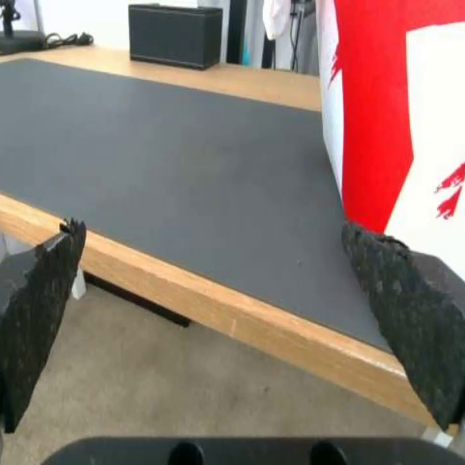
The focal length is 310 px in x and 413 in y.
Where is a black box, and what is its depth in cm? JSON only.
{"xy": [166, 34], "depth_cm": 74.4}
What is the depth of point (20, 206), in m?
0.325
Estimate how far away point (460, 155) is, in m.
0.166
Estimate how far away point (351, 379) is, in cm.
23.4
